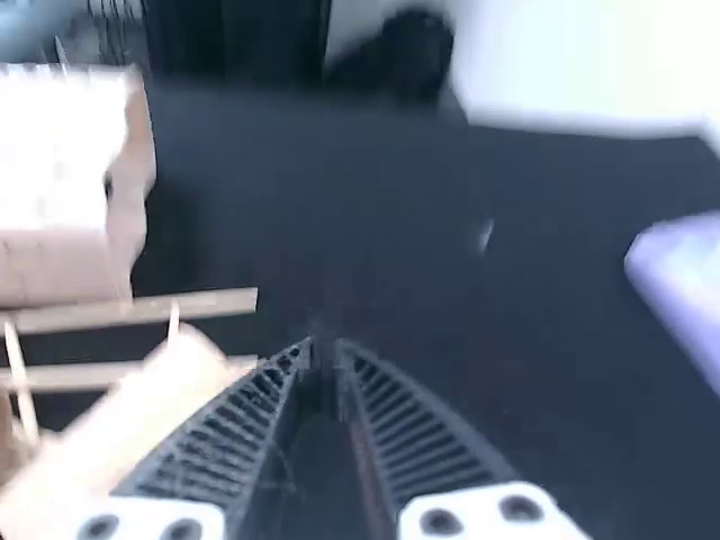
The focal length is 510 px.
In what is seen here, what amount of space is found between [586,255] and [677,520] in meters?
0.178

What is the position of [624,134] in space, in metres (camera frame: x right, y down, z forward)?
(0.255, -0.121, 0.483)

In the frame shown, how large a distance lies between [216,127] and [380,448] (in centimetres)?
37.5

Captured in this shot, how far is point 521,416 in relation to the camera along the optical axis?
287mm

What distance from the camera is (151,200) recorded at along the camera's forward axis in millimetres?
359

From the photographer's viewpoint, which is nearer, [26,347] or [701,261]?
[26,347]

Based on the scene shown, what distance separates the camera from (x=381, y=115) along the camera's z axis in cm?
45.6

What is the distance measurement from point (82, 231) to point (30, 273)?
0.046 metres

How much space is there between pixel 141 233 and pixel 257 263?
80mm

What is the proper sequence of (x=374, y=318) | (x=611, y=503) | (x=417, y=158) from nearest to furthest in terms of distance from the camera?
(x=611, y=503)
(x=374, y=318)
(x=417, y=158)

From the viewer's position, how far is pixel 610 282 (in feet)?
1.176

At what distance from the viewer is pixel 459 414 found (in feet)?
0.930

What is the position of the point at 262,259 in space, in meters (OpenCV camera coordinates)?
(-0.060, -0.002, 0.337)

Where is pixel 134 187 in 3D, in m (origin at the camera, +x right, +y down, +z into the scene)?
(-0.147, -0.051, 0.344)

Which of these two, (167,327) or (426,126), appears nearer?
(167,327)

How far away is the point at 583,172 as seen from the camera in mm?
437

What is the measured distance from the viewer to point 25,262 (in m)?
0.280

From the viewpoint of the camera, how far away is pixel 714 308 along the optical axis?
345 millimetres

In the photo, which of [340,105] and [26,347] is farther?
[340,105]

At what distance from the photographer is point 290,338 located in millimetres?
302

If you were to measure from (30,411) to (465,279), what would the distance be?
26.1 cm

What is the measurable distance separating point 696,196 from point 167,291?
1.410 feet

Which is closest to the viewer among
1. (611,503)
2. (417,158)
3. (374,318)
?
(611,503)
